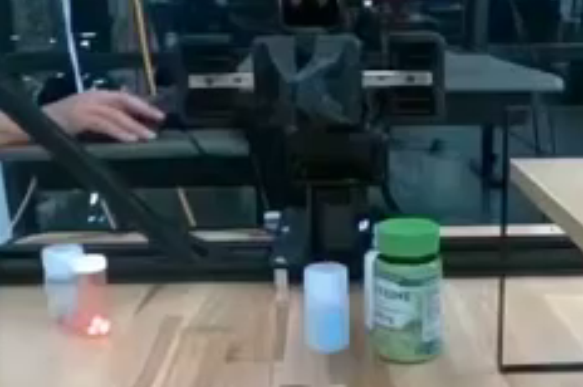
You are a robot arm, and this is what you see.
Whats the length of the bottle at (x=405, y=237) Answer: Around 4.0 inches
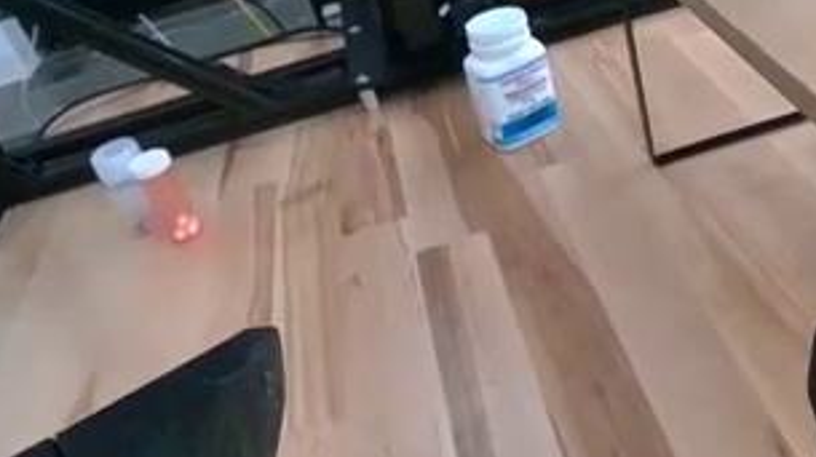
Whats the length of the white bottle at (x=509, y=81) Answer: Around 3.4 inches
